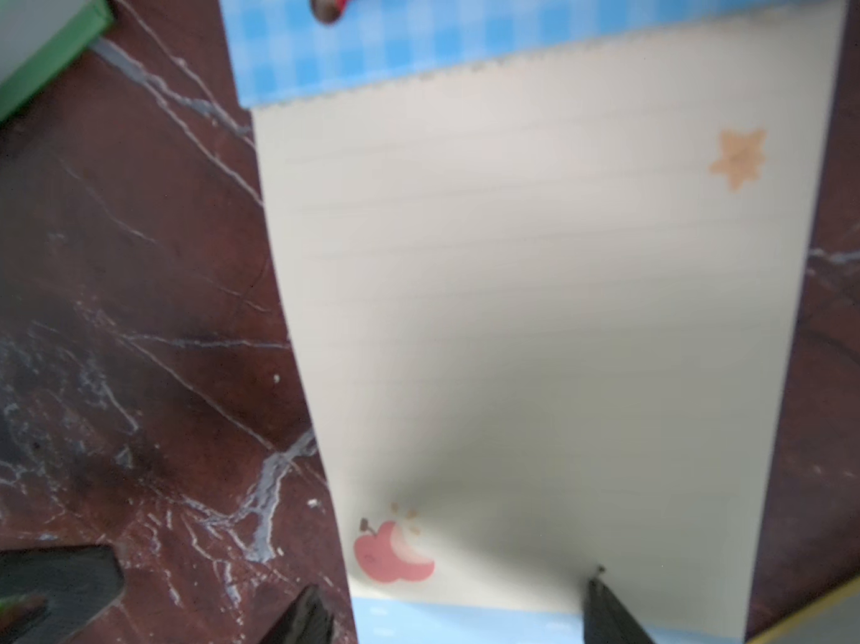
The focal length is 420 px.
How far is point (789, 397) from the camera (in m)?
0.086
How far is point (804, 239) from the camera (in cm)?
7.6
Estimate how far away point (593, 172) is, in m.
0.071
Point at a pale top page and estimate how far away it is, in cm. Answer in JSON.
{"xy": [538, 224], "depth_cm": 7.5}
